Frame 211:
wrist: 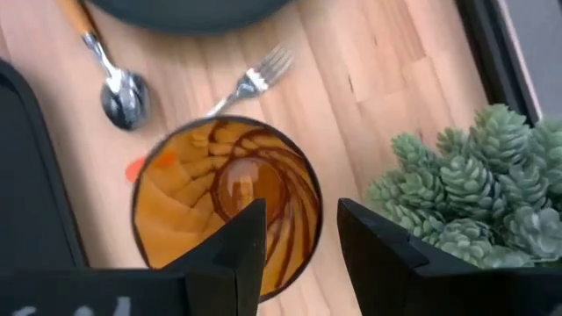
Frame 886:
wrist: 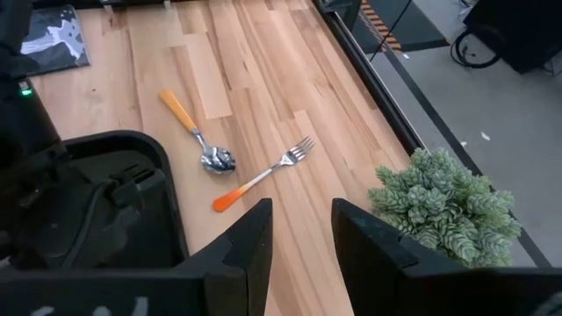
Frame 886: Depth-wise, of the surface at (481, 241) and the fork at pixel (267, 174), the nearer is the surface at (481, 241).
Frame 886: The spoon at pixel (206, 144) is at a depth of 417 mm.
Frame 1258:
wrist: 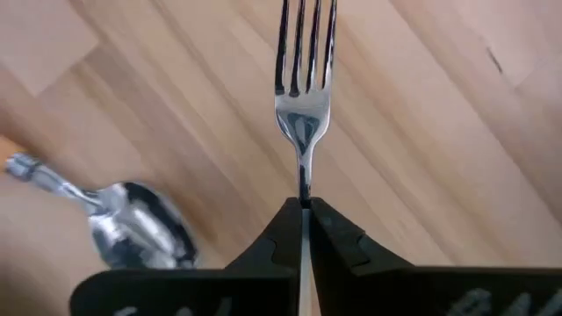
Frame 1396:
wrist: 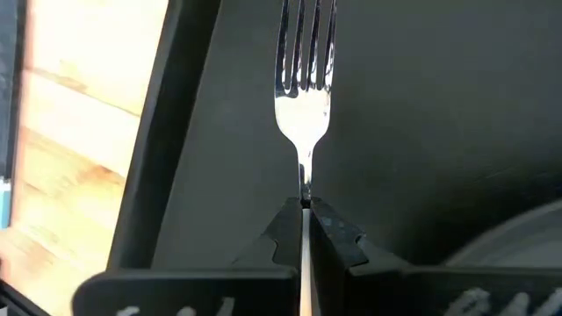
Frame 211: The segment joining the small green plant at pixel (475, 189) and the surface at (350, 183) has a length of 119 mm.
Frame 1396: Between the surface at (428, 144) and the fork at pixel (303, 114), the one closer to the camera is the fork at pixel (303, 114).
